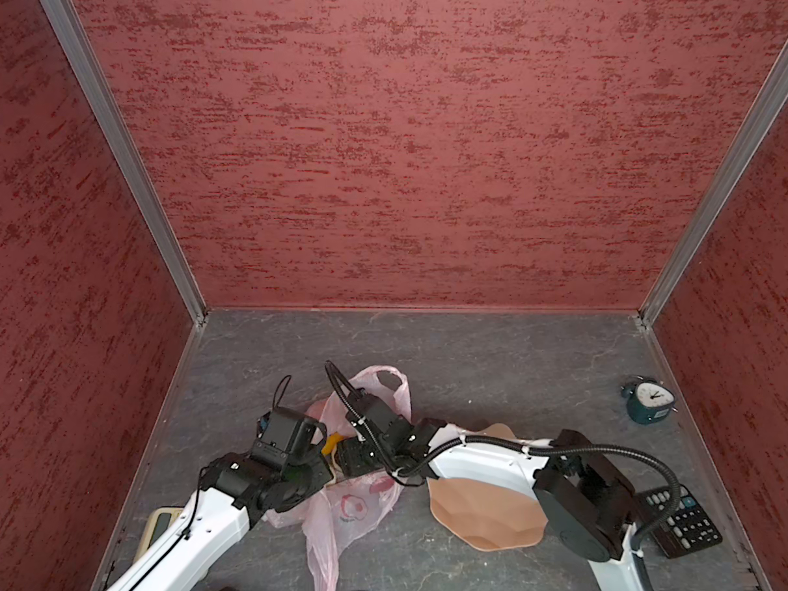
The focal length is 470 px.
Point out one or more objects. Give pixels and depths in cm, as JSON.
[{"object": "small teal alarm clock", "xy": [649, 401], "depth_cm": 101.7}]
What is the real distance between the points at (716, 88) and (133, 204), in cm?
115.3
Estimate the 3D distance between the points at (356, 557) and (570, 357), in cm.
68.2
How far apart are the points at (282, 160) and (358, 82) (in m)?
0.220
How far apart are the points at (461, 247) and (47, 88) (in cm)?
80.4
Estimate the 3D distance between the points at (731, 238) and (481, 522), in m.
0.773
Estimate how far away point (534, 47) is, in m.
0.791
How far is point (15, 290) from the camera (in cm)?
68.0
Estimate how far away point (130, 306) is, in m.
0.972
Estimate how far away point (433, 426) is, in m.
0.687
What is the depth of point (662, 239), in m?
1.107
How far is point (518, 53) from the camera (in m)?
0.794
